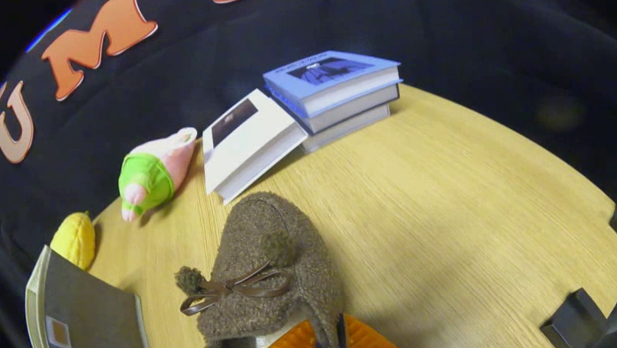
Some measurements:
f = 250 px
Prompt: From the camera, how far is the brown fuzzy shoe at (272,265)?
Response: 14.2 cm.

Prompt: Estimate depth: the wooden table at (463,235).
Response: 20.1 cm.

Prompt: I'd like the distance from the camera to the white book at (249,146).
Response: 35.9 cm.

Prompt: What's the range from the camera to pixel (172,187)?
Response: 41.4 cm.

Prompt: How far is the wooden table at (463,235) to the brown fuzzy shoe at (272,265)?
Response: 18.1 cm.

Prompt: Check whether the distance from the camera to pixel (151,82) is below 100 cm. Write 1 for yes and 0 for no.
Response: 1

